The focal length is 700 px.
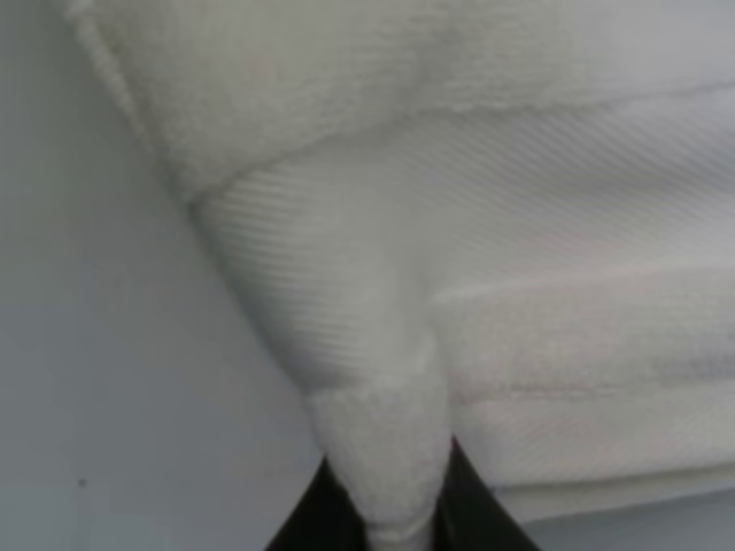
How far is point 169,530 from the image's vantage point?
0.178 metres

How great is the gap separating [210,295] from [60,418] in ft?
0.176

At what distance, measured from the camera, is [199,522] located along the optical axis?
17.6cm

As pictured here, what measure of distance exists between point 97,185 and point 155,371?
0.044m

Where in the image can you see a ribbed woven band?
[482, 195]

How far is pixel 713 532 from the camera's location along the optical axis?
6.08 inches

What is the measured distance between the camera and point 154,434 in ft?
0.544

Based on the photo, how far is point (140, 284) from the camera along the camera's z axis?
0.148 metres

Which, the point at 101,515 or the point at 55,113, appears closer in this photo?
the point at 55,113

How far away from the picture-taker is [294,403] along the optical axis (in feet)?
0.516

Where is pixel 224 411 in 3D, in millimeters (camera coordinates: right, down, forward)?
(-33, 31, 161)

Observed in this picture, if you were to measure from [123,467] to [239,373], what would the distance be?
1.68 inches

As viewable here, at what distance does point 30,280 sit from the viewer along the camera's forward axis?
0.151 meters

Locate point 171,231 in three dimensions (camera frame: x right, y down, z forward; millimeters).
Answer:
(-40, -9, 142)

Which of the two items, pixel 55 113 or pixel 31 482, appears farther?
pixel 31 482

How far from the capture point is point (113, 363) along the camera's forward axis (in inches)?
6.23
